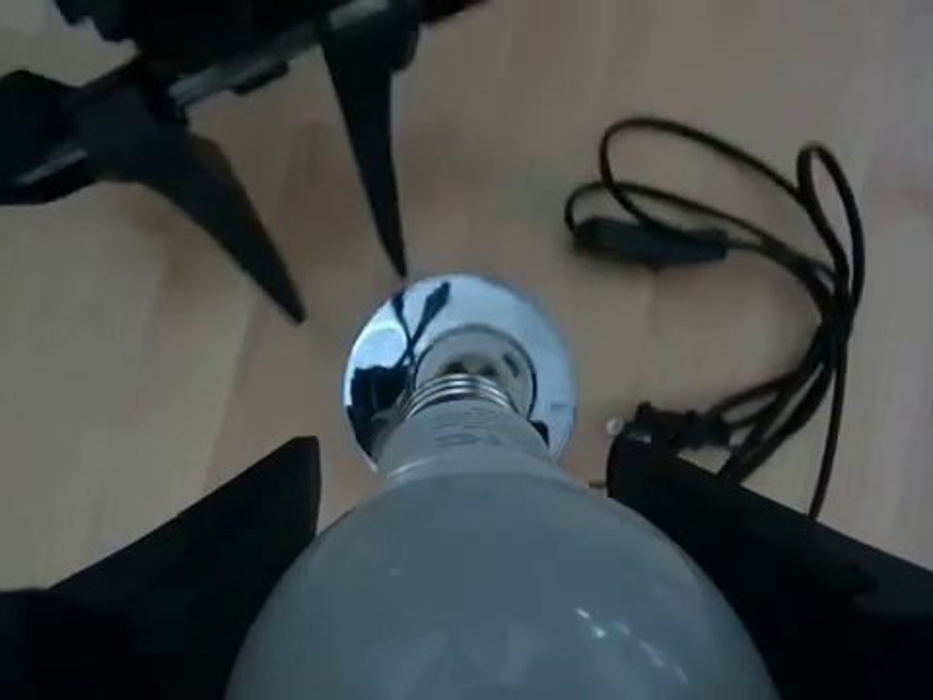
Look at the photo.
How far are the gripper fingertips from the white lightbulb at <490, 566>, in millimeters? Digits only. 49
